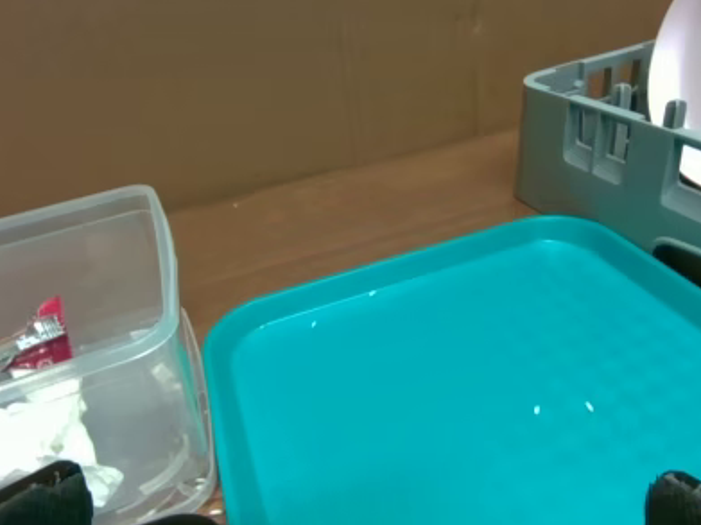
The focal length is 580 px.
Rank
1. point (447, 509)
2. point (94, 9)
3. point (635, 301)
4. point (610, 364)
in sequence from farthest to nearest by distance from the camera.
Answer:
1. point (94, 9)
2. point (635, 301)
3. point (610, 364)
4. point (447, 509)

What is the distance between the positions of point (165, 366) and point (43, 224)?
181mm

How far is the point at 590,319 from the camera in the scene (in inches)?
14.21

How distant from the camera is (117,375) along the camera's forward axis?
23.9 cm

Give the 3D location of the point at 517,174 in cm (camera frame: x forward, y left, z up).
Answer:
(51.6, -14.8, 7.8)

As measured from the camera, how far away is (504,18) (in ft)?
1.978

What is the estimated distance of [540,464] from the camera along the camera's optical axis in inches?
10.92

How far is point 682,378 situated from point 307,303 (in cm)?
23.9

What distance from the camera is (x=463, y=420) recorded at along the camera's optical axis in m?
0.309

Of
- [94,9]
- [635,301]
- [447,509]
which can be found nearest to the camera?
[447,509]

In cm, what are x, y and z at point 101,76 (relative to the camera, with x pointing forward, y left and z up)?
(53.1, 22.1, 16.6)

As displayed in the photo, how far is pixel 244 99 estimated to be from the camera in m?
0.572

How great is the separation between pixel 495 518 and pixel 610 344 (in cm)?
13.9

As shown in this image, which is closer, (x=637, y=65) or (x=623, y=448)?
(x=623, y=448)

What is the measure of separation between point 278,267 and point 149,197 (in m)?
0.138

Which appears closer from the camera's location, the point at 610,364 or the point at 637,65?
the point at 610,364

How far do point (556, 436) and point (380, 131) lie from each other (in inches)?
16.18

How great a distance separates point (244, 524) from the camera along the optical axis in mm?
264

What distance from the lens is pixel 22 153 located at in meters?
0.543

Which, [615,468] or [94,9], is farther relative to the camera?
[94,9]

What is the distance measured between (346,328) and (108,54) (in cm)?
33.6

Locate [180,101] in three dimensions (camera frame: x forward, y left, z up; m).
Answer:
(0.558, 0.159, 0.151)

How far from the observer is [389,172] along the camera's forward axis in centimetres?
60.9
